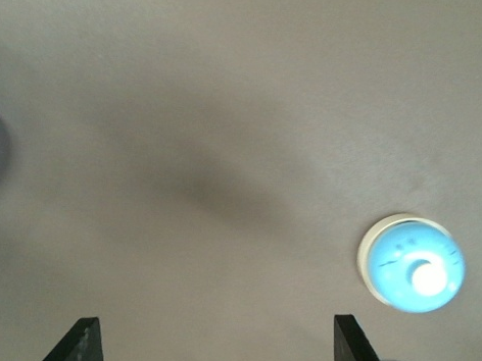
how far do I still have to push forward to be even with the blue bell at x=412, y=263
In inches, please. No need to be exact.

3 inches

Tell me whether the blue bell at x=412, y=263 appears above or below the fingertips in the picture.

above

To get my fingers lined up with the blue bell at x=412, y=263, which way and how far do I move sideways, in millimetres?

114 millimetres right

